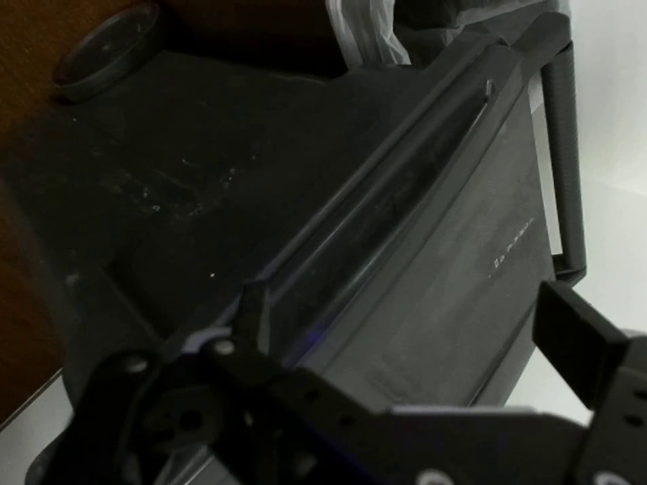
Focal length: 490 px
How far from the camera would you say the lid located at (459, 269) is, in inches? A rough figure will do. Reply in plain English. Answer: The lid located at (459, 269) appears at a camera distance of 20 inches.
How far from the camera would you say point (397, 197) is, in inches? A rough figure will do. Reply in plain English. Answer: Point (397, 197) appears at a camera distance of 16 inches.
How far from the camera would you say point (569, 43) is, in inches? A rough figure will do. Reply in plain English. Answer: Point (569, 43) appears at a camera distance of 19 inches.
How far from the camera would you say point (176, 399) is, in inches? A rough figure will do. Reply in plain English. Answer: Point (176, 399) appears at a camera distance of 4 inches.
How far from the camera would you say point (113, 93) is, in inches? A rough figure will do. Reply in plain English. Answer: Point (113, 93) appears at a camera distance of 36 inches.
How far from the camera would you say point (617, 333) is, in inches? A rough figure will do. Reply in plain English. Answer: Point (617, 333) appears at a camera distance of 5 inches.
